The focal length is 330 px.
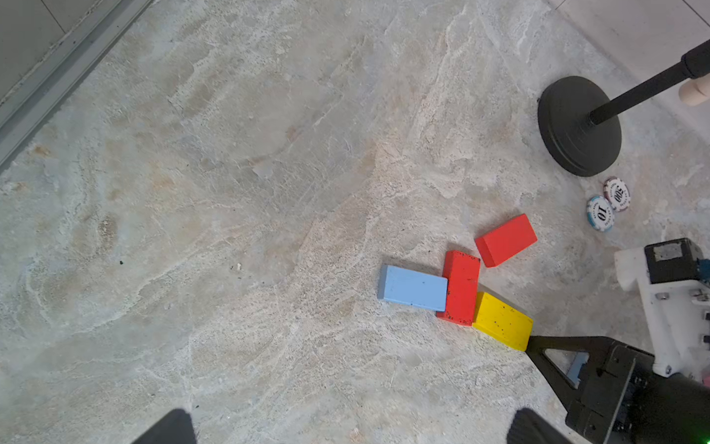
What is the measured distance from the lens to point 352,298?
27.7 centimetres

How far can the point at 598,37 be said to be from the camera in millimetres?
439

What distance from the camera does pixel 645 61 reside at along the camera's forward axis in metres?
0.448

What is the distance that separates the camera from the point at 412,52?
1.123ft

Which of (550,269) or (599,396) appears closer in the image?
(599,396)

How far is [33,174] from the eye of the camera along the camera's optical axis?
0.229 metres

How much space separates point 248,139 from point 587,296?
14.58 inches

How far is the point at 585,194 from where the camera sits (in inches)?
14.81

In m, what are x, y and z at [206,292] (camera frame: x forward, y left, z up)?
(0.246, 0.112, -0.050)

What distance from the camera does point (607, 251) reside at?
0.369 meters

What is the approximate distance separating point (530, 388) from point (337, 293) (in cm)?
20.6

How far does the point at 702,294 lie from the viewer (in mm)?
221

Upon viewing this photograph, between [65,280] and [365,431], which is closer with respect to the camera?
[65,280]

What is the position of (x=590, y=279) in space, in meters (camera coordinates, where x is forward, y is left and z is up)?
(0.355, -0.253, -0.059)

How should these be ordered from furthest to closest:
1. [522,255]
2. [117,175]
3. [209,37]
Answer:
[522,255] > [209,37] > [117,175]

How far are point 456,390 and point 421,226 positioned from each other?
0.456 feet

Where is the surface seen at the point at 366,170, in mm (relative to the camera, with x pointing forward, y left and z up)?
(303, -10, 43)

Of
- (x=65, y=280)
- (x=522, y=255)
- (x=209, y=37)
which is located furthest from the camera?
(x=522, y=255)

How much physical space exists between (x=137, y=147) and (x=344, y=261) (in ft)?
0.592

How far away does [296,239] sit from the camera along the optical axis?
0.273 metres

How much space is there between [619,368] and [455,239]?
14.8cm

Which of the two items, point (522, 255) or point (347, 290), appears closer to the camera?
point (347, 290)

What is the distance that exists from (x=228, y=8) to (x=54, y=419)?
31.8 cm
